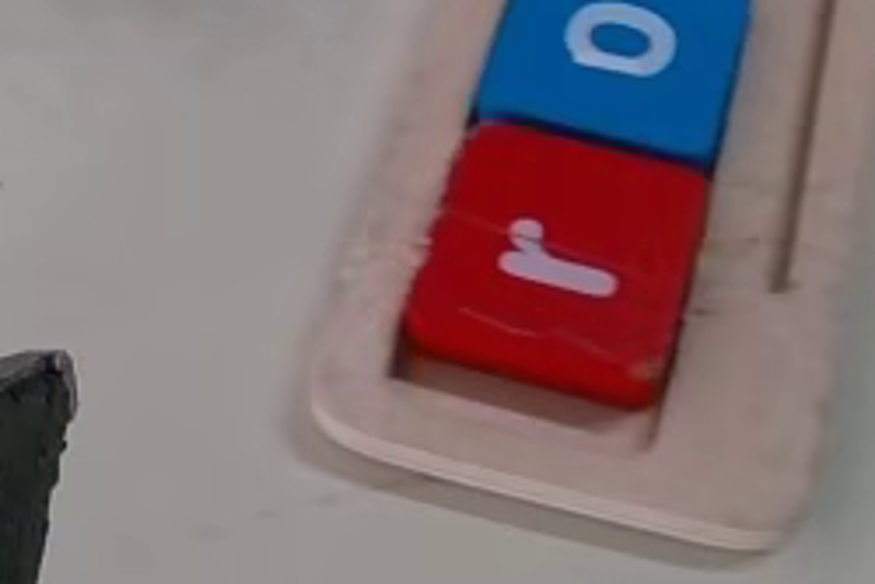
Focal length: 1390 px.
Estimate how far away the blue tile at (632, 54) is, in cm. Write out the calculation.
Physical span ≈ 3.0 cm
Edges: (503, 25), (732, 77)
Apparent span = sqrt((732 - 503)^2 + (77 - 25)^2) = 235 px
Depth = focal length * physical span / apparent span = 1390 * 3.0 / 235 = 17.7 cm
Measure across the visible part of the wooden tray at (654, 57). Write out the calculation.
Physical span ≈ 6.0 cm
Edges: (435, 2), (873, 112)
Apparent span = sqrt((873 - 435)^2 + (112 - 2)^2) = 452 px
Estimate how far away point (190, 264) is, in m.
0.171
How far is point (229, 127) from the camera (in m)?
0.182
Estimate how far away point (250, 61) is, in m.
0.187
